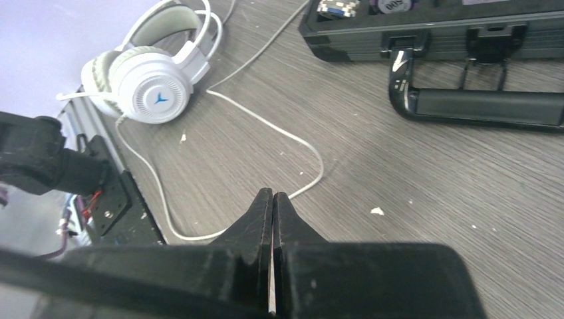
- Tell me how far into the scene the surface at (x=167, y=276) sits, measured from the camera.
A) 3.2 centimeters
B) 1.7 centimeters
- A) 3.2 centimeters
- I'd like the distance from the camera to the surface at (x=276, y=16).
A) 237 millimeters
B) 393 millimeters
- B) 393 millimeters
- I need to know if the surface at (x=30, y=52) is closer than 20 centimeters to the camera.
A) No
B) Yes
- A) No
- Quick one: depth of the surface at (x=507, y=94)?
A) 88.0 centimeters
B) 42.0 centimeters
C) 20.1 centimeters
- C) 20.1 centimeters
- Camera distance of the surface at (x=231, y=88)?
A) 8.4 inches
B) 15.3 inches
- B) 15.3 inches
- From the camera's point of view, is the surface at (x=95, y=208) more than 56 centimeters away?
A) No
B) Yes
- A) No
